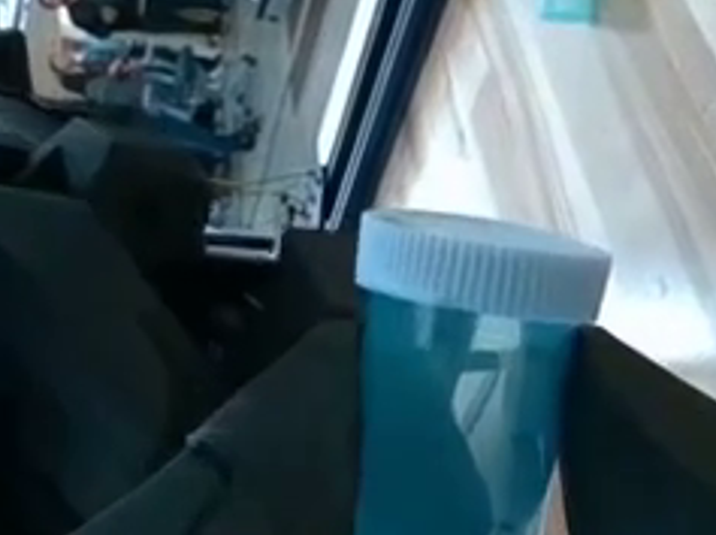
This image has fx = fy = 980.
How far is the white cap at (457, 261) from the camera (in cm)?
9.8
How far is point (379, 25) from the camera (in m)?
0.664
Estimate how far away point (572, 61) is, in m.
0.415
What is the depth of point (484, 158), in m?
0.507
